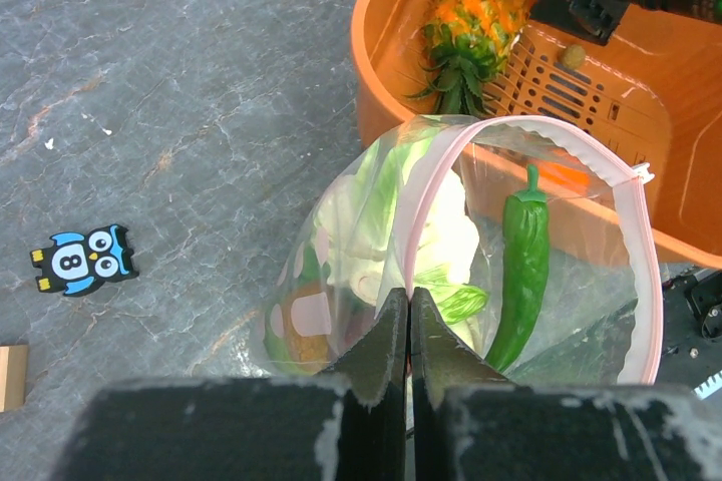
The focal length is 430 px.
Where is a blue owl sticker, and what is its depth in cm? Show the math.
Position in the image: (82, 263)
Opposite edges: (76, 232), (90, 292)
Span in pixels = √((90 - 76)² + (292 - 232)²) = 62 px
Actual span ≈ 5.2 cm
Depth = focal length × actual span / span in pixels = 430 × 5.2 / 62 = 36.1 cm
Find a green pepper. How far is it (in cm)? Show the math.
Position in the image: (525, 205)
Opposite edges: (504, 266), (547, 271)
Span in pixels = √((547 - 504)² + (271 - 266)²) = 43 px
Actual span ≈ 2.4 cm
Depth = focal length × actual span / span in pixels = 430 × 2.4 / 43 = 24.0 cm
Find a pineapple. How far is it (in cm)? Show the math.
Position in the image: (472, 30)
Opposite edges: (423, 29), (505, 65)
Span in pixels = √((505 - 423)² + (65 - 29)²) = 90 px
Actual span ≈ 8.5 cm
Depth = focal length × actual span / span in pixels = 430 × 8.5 / 90 = 40.6 cm
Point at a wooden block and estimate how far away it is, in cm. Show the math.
Position in the image: (6, 360)
Opposite edges: (6, 346), (6, 410)
Span in pixels = 410 - 346 = 64 px
Actual span ≈ 4.9 cm
Depth = focal length × actual span / span in pixels = 430 × 4.9 / 64 = 32.9 cm
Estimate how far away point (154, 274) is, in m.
0.390
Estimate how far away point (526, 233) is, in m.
0.236
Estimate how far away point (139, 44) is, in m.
0.422
